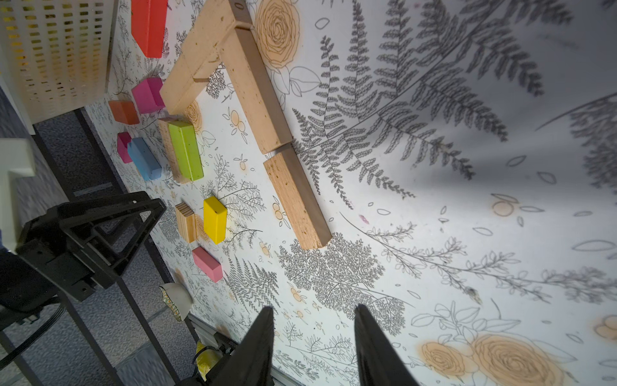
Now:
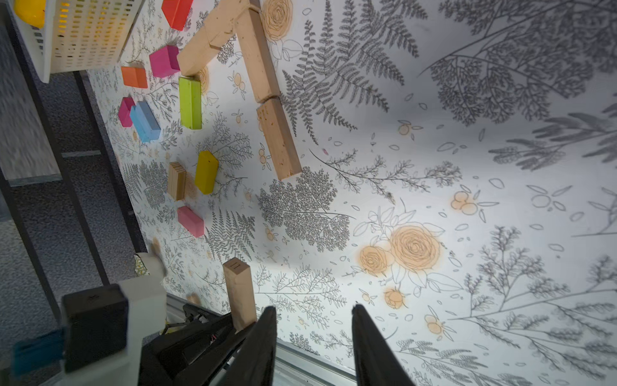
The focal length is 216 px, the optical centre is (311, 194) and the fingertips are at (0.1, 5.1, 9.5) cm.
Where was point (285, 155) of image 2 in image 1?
[308, 223]
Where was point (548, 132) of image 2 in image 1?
out of view
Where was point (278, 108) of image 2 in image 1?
[292, 162]
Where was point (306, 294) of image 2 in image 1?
[347, 365]
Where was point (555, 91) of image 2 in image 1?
out of view
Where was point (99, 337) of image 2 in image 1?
out of view
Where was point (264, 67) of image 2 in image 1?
[267, 110]
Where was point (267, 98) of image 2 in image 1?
[276, 151]
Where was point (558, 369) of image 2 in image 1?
out of view
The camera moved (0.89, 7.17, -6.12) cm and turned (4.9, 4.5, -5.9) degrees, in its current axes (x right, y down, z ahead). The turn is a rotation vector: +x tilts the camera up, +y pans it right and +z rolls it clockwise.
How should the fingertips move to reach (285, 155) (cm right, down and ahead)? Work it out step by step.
Match in image 1: (308, 223)
Lens distortion: small
Corrected for the turn = (308, 223) rotated by (-4.9, -4.5, 5.9) degrees = (287, 241)
Shift in y = 241 - 155 = 86 px
Pixels from centre = 241 - 194 = 47 px
Depth = (focal length * move down - pixels from centre * move ahead) / shift = (216 * 7.17 - 47 * (-6.12)) / 86 = (1548.72 - (-287.64)) / 86 = 1836.36 / 86 = 21.4 cm
Right of the camera ≈ -2.5 cm
Down from the camera ≈ -3.6 cm
Offset = (right, down, depth) - fingertips = (-2.5, -3.6, 21.4) - (0.1, 5.1, 9.5) = (-2.6, -8.7, 11.9) cm
Is that point where the fingertips would close? no
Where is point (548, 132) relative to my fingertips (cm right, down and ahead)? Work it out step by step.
Match in image 1: out of view, so can't triangulate
Depth by eye ≈ 12.7 cm
Right of the camera ≈ 14.0 cm
Down from the camera ≈ -3.4 cm
Offset = (right, down, depth) - fingertips = (14.0, -3.4, 12.7) - (0.1, 5.1, 9.5) = (13.9, -8.5, 3.2) cm
Is that point where the fingertips would close? no
